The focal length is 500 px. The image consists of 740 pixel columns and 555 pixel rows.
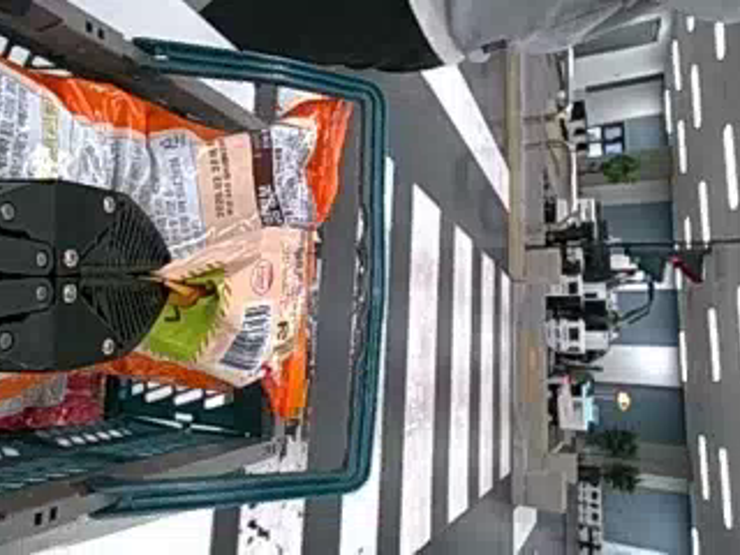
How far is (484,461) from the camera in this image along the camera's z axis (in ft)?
15.52

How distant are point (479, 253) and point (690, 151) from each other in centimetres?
809.5

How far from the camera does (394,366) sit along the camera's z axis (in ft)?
9.28

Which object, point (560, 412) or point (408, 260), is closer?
point (408, 260)

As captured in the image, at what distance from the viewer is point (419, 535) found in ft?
10.25

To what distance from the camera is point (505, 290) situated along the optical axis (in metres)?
5.85

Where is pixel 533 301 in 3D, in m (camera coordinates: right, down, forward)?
(2.206, 0.334, 7.063)

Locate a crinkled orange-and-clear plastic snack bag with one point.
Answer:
(260,255)

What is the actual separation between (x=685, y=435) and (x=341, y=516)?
13.42 m

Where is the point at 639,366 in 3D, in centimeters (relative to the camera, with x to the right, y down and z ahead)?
(693.9, 231.6, 1358.5)

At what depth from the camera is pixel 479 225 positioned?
484.4 cm

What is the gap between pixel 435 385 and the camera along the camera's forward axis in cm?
349.6

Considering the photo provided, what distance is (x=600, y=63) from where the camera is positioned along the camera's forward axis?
43.388 ft

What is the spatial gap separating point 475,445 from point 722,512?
726.9cm

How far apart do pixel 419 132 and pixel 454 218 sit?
0.89 meters

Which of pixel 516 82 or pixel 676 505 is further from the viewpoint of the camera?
pixel 676 505

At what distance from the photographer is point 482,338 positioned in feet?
15.61

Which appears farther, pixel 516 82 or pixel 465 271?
pixel 516 82
